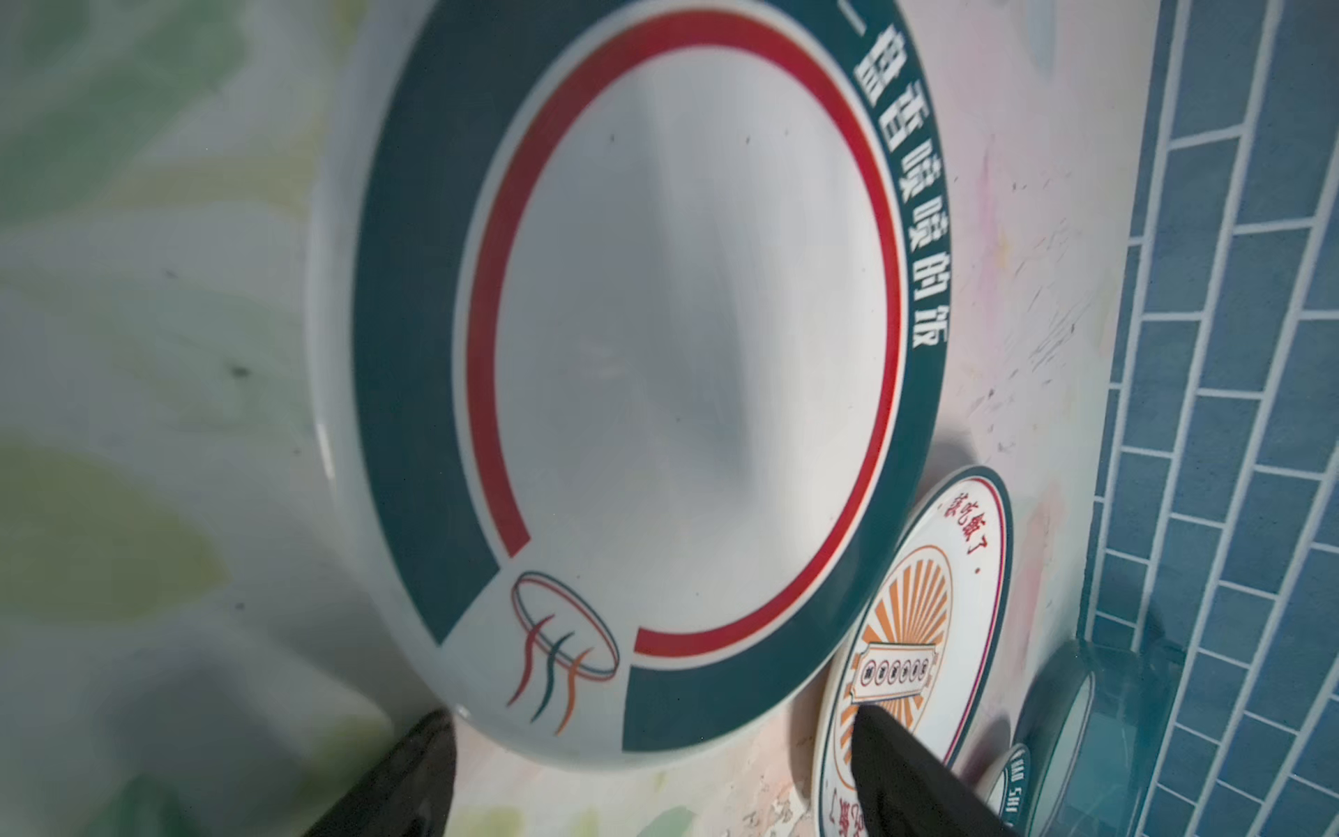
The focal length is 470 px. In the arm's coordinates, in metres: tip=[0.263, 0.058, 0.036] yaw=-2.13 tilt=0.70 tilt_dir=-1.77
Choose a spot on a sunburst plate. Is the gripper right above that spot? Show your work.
Sunburst plate: pixel (921, 602)
Spot straight below the gripper: (591, 673)
Gap right in the picture ≈ 0.184 m
Gap up in the picture ≈ -0.047 m (as if seen from straight overhead; perspective puts the point's pixel above the landing spot)
Picture right, in the arm's axes = (cos(yaw), sin(yaw)) = (cos(-2.13), sin(-2.13)) = (-0.531, -0.848)
Picture up, in the arm's axes = (-sin(yaw), cos(yaw)) = (0.848, -0.531)
Move = gap right * picture right + gap up * picture up = 0.184 * (-0.531, -0.848) + (-0.047) * (0.848, -0.531) = (-0.138, -0.131) m
New position = tip + move = (0.263, 0.058) + (-0.138, -0.131) = (0.125, -0.073) m
Length of the move = sqrt((-0.138)^2 + (-0.131)^2) = 0.190 m
Lined up (within 0.02 m)? 0.190 >= 0.02, so no
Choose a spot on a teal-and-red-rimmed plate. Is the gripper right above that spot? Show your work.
Teal-and-red-rimmed plate: pixel (689, 347)
Spot straight below the gripper: (591, 673)
Gap right in the picture ≈ 0.032 m
Gap up in the picture ≈ 0.068 m
Picture right, in the arm's axes = (cos(yaw), sin(yaw)) = (cos(-2.13), sin(-2.13)) = (-0.531, -0.848)
Picture up, in the arm's axes = (-sin(yaw), cos(yaw)) = (0.848, -0.531)
Move = gap right * picture right + gap up * picture up = 0.032 * (-0.531, -0.848) + 0.068 * (0.848, -0.531) = (0.041, -0.063) m
New position = tip + move = (0.263, 0.058) + (0.041, -0.063) = (0.304, -0.005) m
Length of the move = sqrt(0.041^2 + (-0.063)^2) = 0.075 m
Lined up (within 0.02 m)? 0.075 >= 0.02, so no
